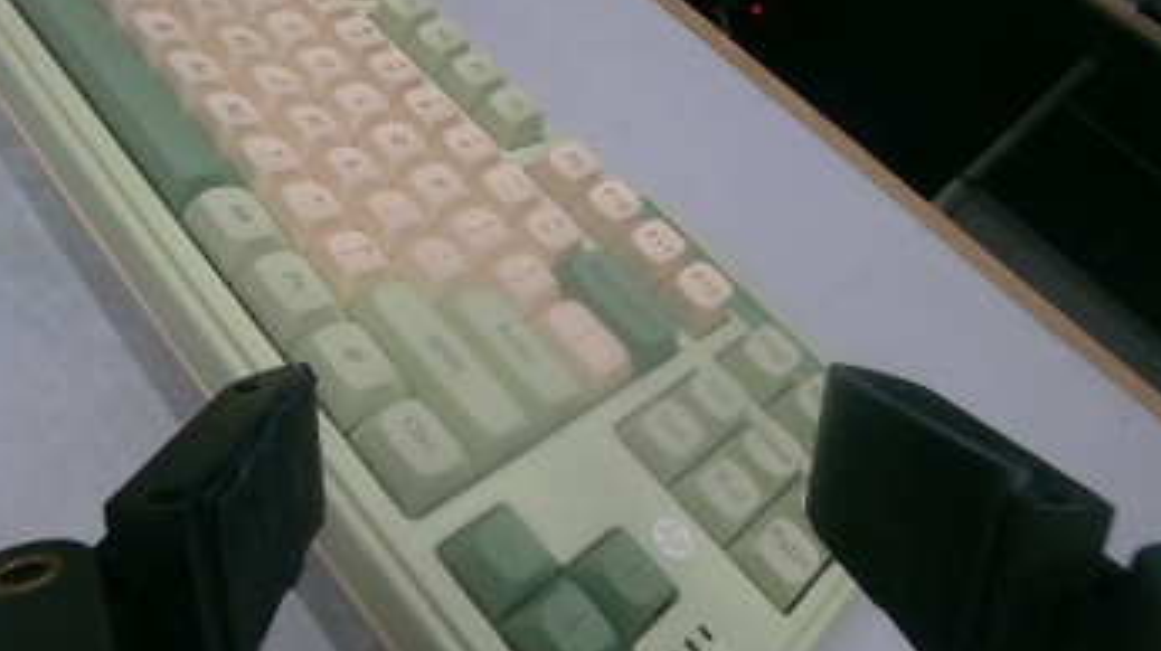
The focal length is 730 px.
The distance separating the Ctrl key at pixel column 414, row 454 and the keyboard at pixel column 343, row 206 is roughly 8 centimetres.
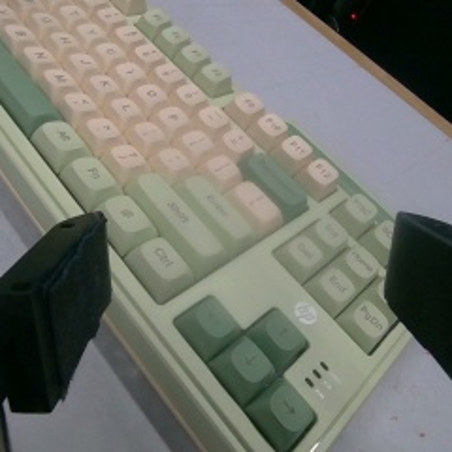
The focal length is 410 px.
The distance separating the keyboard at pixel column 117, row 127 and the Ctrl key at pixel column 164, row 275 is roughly 8 centimetres.
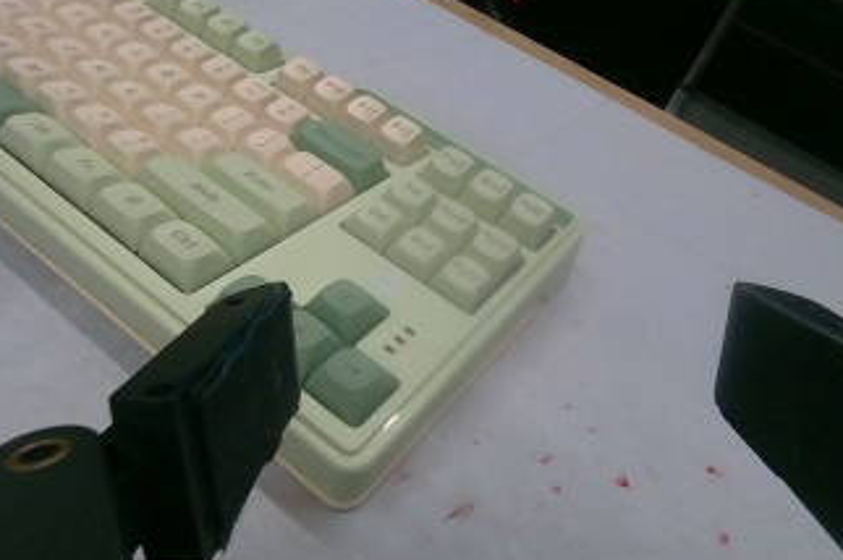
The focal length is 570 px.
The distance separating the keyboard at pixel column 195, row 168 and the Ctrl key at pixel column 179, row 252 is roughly 5 centimetres.
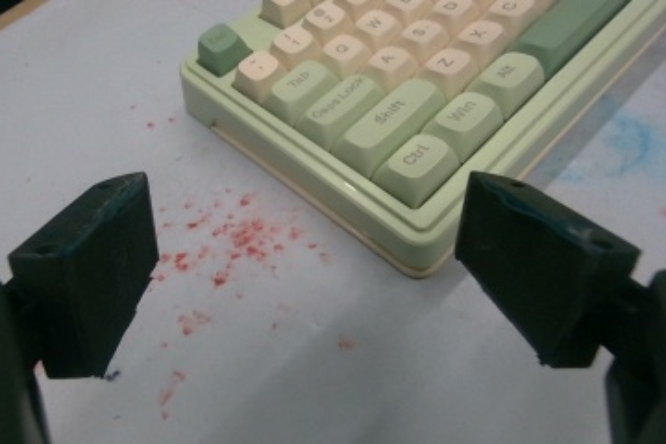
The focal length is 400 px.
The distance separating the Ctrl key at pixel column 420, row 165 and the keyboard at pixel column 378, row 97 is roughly 4 centimetres.
